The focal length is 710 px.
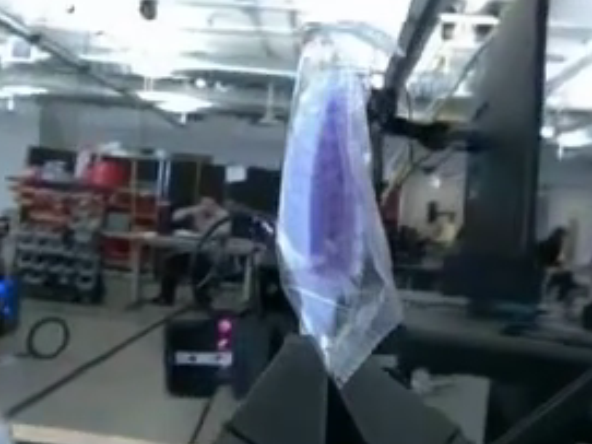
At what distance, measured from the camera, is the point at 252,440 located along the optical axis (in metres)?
0.072

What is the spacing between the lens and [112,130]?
16.827 feet

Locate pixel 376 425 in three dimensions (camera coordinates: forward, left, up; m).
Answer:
(0.078, -0.009, -0.023)

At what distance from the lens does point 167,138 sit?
5.152 metres

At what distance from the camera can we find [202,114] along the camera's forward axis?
5219mm

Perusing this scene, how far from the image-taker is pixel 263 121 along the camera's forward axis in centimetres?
524.6

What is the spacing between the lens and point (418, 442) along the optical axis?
0.239 feet

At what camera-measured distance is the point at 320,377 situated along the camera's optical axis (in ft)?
0.301

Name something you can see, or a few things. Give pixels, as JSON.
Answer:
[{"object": "clear-wrapped toothbrush", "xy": [330, 206]}]

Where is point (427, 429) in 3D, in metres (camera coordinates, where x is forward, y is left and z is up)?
(0.076, -0.014, -0.022)

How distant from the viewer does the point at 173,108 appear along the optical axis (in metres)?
5.197
